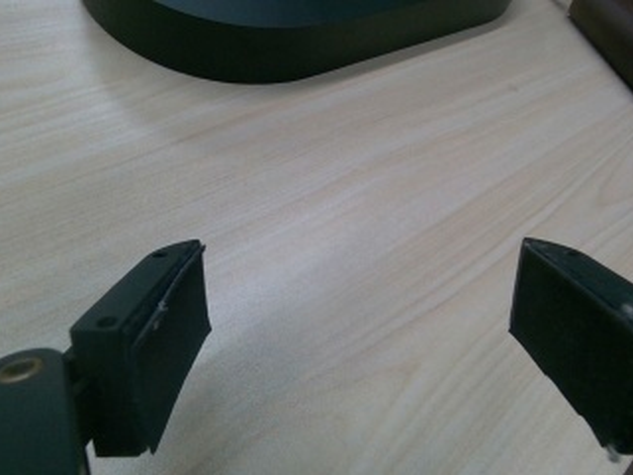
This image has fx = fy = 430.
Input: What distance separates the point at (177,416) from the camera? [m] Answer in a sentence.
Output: Measured from the camera, the point at (177,416) is 0.123m away.
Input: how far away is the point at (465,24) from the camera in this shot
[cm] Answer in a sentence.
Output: Along the camera's viewing axis, the point at (465,24) is 26.1cm out.
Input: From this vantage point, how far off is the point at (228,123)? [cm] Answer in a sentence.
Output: Looking through the camera, the point at (228,123) is about 18.3cm away.
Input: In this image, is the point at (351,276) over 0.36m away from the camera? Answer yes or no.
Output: No
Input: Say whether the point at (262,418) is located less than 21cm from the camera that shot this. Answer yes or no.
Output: Yes
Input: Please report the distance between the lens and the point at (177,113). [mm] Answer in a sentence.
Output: Seen from the camera, the point at (177,113) lies at a depth of 179mm.
